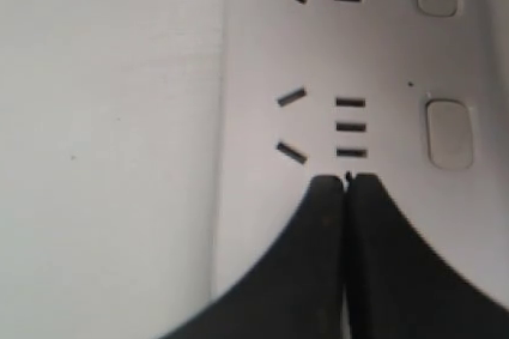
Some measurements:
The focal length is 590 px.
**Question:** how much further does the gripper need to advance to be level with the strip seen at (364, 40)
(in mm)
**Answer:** ~44 millimeters

